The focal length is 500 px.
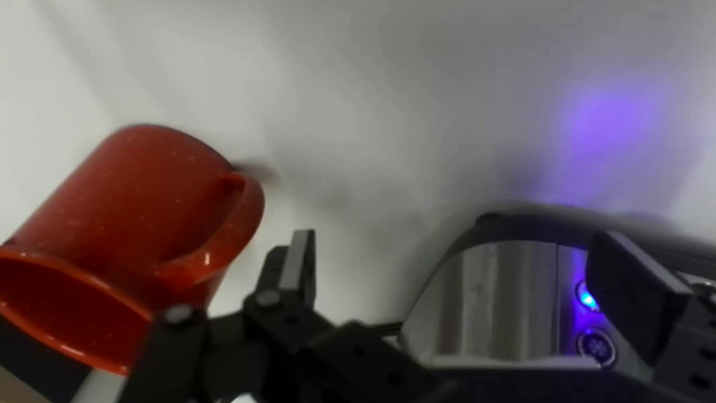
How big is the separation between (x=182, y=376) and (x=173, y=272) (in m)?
0.090

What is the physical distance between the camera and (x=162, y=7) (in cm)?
16.8

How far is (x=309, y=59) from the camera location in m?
0.167

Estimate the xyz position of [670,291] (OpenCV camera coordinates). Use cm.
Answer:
(7.8, 2.2, 12.4)

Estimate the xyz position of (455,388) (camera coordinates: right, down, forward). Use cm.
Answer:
(1.6, 3.0, 8.0)

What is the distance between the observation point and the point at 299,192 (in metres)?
0.219

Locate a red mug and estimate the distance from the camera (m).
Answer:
[125,211], 0.181 m

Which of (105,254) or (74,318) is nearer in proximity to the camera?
(105,254)

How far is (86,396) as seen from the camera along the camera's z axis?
73.2 centimetres

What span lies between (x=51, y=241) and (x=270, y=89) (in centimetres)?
9.0

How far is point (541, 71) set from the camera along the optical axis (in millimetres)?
148

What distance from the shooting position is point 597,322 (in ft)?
0.486

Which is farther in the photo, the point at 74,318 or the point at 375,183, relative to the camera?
the point at 74,318

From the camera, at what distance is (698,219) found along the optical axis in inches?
6.74

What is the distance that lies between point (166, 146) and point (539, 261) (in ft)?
0.494

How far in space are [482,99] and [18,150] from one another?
0.236 m

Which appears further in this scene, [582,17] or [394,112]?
[394,112]

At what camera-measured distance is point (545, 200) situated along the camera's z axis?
0.184 meters
